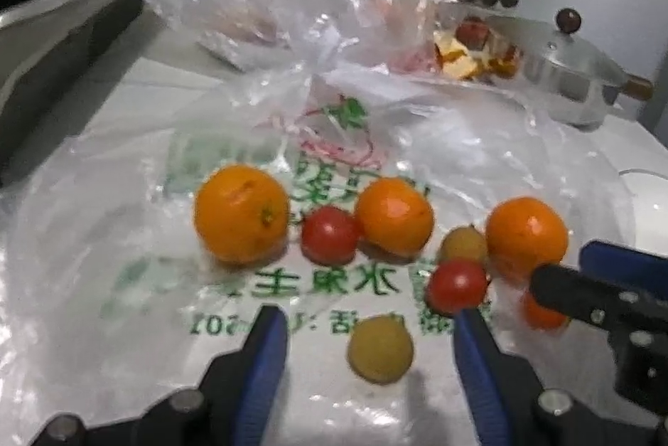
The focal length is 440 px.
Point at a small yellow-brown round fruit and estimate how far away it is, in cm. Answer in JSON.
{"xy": [379, 352], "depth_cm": 15.9}
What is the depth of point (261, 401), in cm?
9.1
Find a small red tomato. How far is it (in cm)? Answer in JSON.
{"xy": [332, 233], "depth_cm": 20.3}
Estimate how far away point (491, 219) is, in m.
0.215
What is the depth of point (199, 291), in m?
0.183
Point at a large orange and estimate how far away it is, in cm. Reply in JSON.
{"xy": [241, 214], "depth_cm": 17.8}
